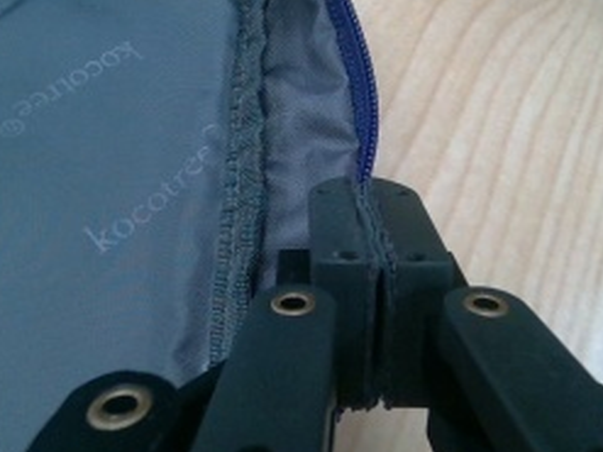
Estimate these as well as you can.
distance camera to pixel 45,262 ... 4.9 in.
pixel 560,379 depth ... 2.3 in.
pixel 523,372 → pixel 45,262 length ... 4.2 in.
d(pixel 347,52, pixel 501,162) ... 2.3 in.
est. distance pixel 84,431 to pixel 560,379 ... 2.1 in.
